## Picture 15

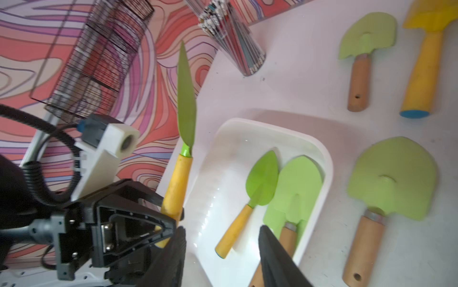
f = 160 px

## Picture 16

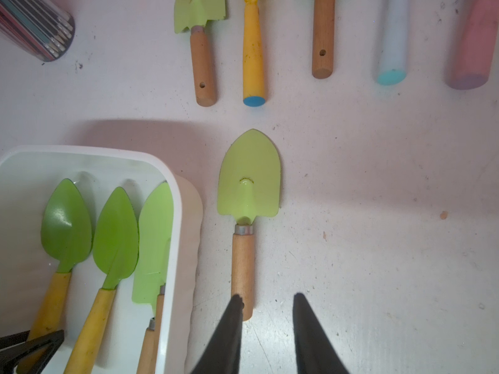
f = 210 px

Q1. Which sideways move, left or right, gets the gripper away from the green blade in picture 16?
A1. right

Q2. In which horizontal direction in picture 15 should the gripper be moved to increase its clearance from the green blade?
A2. left

